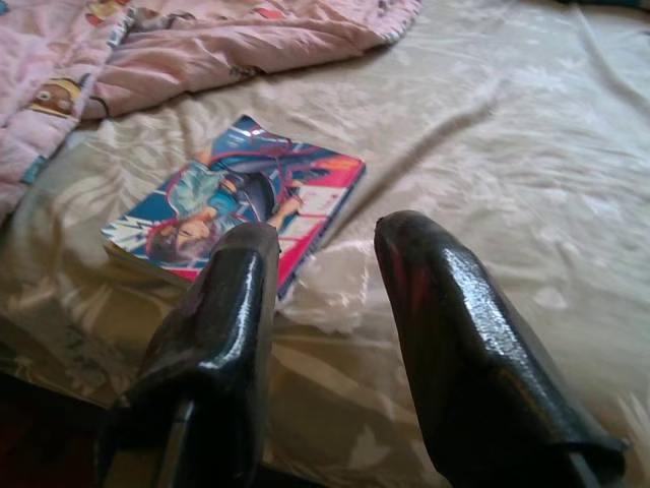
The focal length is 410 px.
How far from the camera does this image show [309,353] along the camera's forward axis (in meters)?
0.28

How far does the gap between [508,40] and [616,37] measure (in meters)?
0.20

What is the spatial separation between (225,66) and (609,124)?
49.0cm

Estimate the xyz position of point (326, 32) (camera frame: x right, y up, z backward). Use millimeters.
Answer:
(3, 307, -604)

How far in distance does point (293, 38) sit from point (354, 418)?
0.51m

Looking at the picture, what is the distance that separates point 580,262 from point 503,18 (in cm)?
67.9

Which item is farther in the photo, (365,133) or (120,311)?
(365,133)

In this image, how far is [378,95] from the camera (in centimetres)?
54.9

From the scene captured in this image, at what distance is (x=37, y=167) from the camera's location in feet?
1.22

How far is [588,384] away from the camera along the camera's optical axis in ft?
0.86

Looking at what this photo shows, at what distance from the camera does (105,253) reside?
12.90 inches

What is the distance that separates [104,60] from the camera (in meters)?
0.49

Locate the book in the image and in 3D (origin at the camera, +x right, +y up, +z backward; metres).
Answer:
[233, 208], at (-0.078, 0.026, -0.351)

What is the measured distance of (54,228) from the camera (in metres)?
0.35

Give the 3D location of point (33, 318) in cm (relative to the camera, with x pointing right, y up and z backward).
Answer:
(-24.9, -6.8, -34.8)

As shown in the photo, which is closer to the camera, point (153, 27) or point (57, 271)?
point (57, 271)

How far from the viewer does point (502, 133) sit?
484 millimetres
